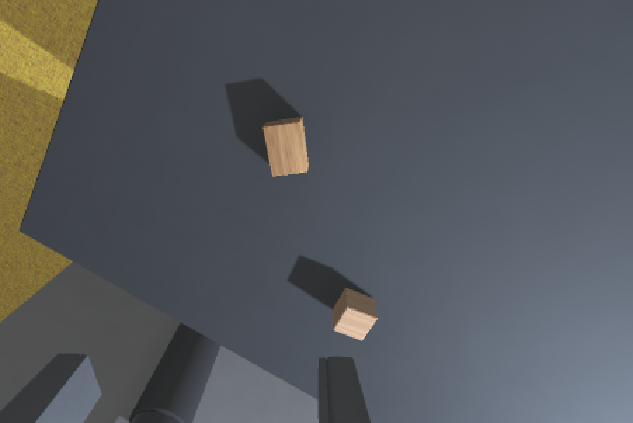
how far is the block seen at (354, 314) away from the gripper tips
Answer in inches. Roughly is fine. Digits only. 11
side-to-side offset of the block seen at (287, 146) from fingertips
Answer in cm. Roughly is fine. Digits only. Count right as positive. 1
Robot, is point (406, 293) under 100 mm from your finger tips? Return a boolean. False
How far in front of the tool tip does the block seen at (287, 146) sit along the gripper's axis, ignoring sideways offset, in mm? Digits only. 242
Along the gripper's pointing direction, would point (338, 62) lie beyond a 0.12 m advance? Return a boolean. True
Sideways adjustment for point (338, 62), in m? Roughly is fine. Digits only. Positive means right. 0.05
